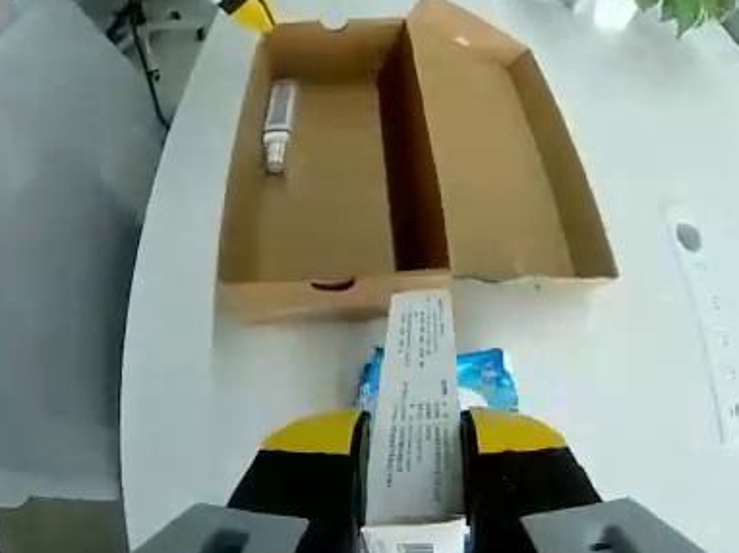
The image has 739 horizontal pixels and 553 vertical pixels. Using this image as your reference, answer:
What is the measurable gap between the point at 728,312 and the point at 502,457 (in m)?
0.445

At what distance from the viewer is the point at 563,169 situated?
1.159 ft

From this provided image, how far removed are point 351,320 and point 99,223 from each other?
0.832 ft

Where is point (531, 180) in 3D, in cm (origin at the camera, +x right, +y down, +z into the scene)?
(15.5, -9.1, 36.4)

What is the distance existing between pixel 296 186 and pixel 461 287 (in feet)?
0.591

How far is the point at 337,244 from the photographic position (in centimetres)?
35.8

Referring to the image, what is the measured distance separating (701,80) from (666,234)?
0.425 meters

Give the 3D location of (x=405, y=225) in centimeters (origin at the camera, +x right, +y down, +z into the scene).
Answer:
(3.2, -4.5, 35.9)

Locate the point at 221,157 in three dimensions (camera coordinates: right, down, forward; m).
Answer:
(-0.159, -0.122, 0.400)

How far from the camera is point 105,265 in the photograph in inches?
12.96

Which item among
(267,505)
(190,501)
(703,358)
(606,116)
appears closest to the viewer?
(267,505)

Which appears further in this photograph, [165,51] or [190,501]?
[165,51]

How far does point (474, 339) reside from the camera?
32.7 centimetres

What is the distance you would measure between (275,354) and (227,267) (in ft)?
0.287

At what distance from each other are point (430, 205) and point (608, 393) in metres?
0.228

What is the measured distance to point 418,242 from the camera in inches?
12.92

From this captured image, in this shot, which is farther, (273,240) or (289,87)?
(289,87)

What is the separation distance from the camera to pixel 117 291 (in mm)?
344

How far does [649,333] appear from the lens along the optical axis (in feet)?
1.061

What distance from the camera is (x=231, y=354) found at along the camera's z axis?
322mm

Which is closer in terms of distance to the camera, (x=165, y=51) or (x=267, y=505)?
(x=267, y=505)

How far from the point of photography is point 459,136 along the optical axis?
1.048ft

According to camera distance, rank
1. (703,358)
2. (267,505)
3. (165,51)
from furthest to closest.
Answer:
(165,51) → (703,358) → (267,505)
